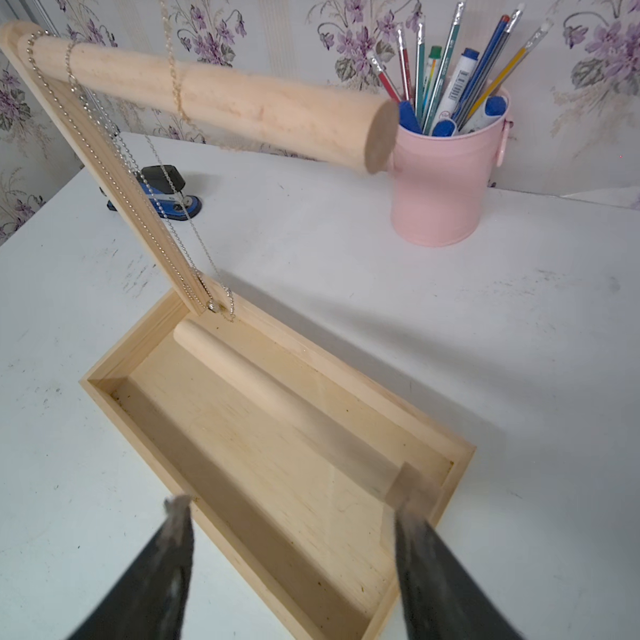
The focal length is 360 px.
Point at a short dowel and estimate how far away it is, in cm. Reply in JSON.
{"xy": [332, 441], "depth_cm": 14.7}
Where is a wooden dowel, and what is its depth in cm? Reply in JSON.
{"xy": [335, 125], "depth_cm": 9.4}
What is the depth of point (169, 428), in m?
0.327
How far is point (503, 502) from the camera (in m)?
0.248
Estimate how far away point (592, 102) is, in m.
0.335
